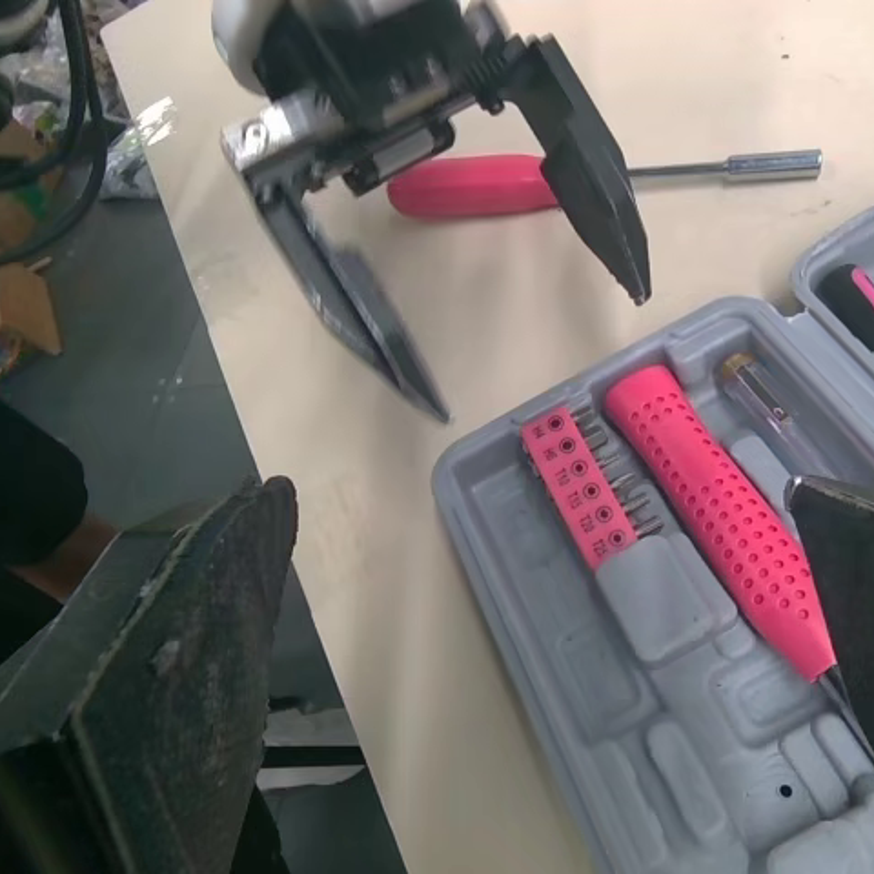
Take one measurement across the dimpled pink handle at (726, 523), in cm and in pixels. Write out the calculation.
Actual size: about 2.2 cm
Edges: (698, 543), (764, 497)
Size in pixels = sqrt((764 - 698)^2 + (543 - 497)^2) = 80 px
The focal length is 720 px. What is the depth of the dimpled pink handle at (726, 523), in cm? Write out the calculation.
Depth = focal length * actual size / size in pixels = 720 * 2.2 / 80 = 19.8 cm
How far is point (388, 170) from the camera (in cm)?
20.7
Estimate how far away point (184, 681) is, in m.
0.064
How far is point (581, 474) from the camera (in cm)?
21.5
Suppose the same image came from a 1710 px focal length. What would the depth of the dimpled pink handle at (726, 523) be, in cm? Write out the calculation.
Depth = focal length * actual size / size in pixels = 1710 * 2.2 / 80 = 47.0 cm
